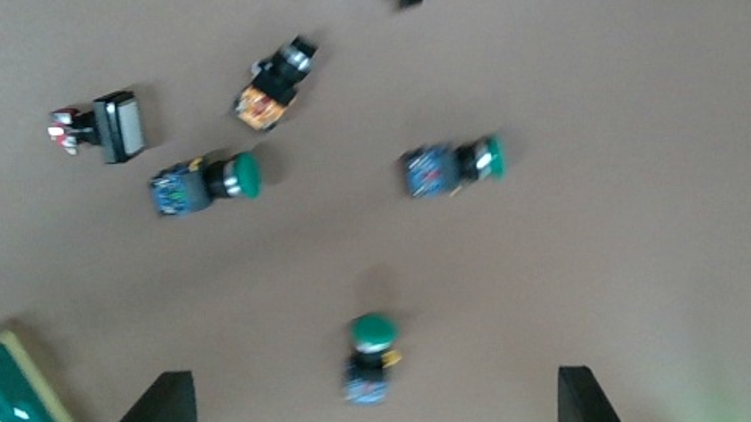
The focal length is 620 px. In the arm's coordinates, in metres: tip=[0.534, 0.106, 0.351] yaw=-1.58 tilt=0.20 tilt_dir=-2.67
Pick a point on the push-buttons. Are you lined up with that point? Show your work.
Push-buttons: at (445, 168)
Going straight down, the gripper lands at: (359, 103)
Gap right in the image ≈ 0.067 m
Gap up in the image ≈ -0.049 m
Image right, in the arm's axes = (cos(yaw), sin(yaw)) = (cos(-1.58), sin(-1.58)) = (-0.009, -1.000)
Image up, in the arm's axes = (-sin(yaw), cos(yaw)) = (1.000, -0.009)
Move = gap right * image right + gap up * image up = 0.067 * (-0.009, -1.000) + (-0.049) * (1.000, -0.009) = (-0.050, -0.067) m
Goal = tip + move = (0.534, 0.106) + (-0.050, -0.067) = (0.484, 0.039) m
Length of the move = sqrt((-0.050)^2 + (-0.067)^2) = 0.084 m
Lined up (within 0.02 m)? 0.084 >= 0.02, so no
